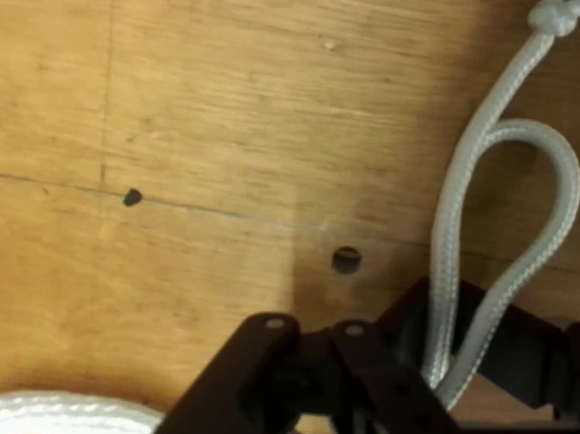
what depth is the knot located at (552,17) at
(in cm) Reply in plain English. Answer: The knot located at (552,17) has a depth from the camera of 14.0 cm.
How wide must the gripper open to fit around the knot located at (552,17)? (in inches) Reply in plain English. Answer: To grasp the knot located at (552,17), the gripper must open about 0.5 in.
